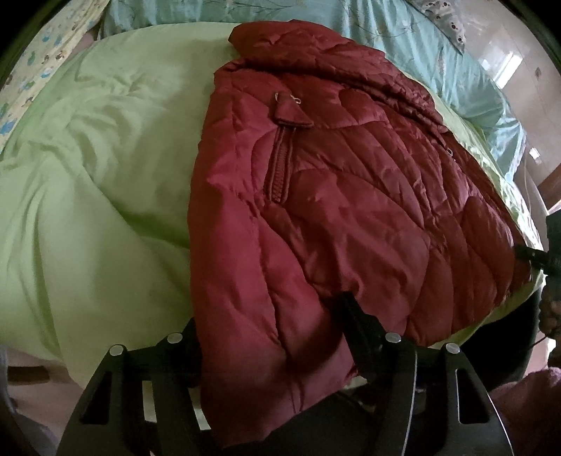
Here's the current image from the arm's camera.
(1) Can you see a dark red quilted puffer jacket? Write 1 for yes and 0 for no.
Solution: 1
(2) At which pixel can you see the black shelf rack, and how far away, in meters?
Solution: not in view
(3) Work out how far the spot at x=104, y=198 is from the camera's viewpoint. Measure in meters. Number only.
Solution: 0.127
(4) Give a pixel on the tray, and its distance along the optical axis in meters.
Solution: can't see any tray
